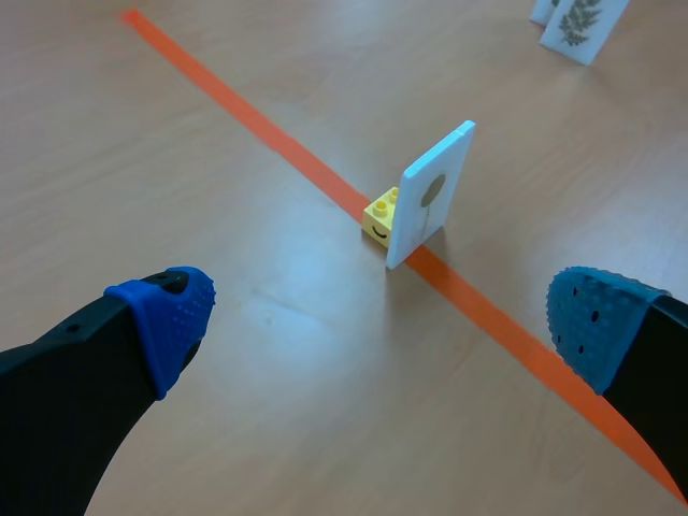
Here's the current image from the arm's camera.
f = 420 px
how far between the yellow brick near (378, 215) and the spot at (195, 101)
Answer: About 18.3 cm.
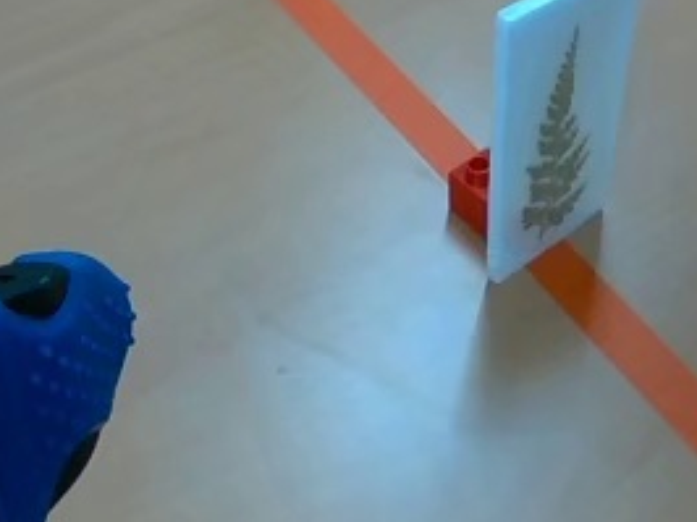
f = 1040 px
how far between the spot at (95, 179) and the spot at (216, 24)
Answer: About 8.7 cm.
